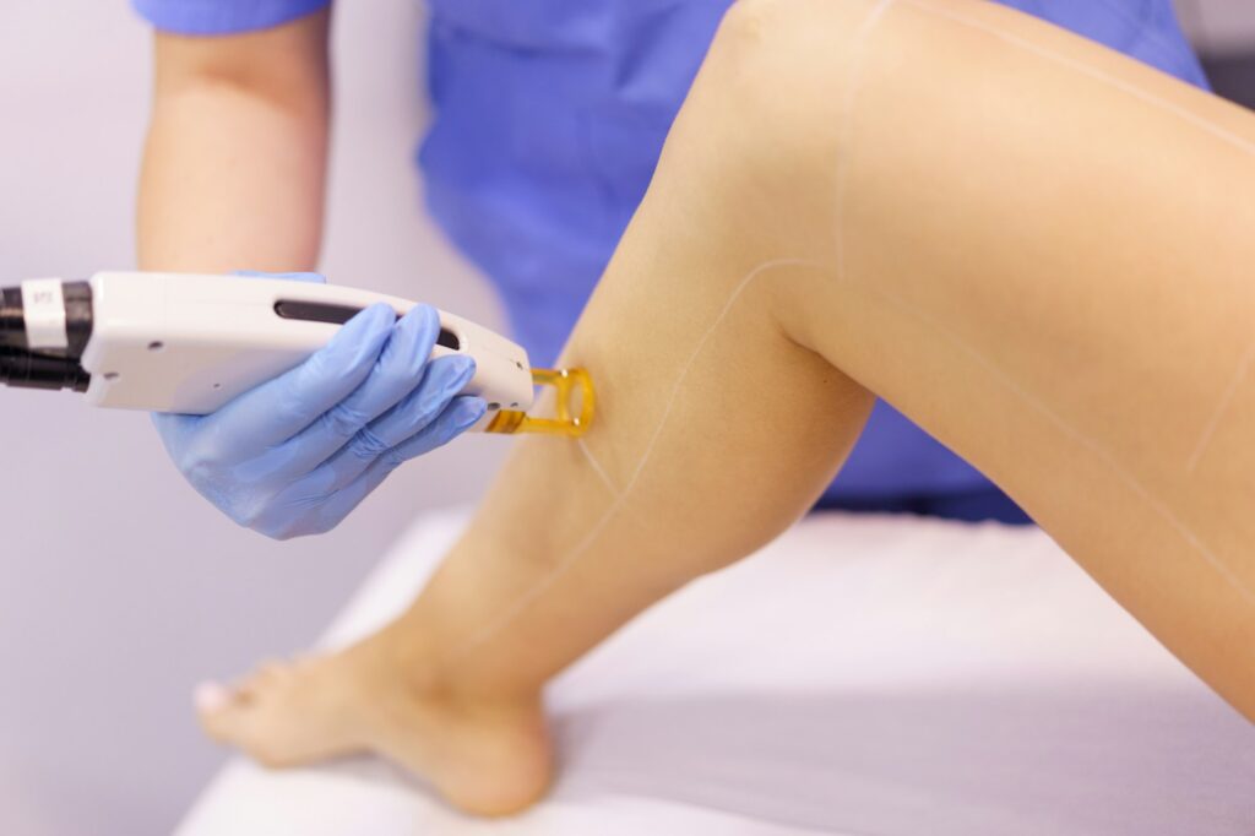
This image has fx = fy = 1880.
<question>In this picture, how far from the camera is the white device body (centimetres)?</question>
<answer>Depth: 86.9cm.</answer>
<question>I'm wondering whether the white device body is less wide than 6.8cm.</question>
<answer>yes</answer>
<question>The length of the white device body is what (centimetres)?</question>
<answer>20.0cm.</answer>
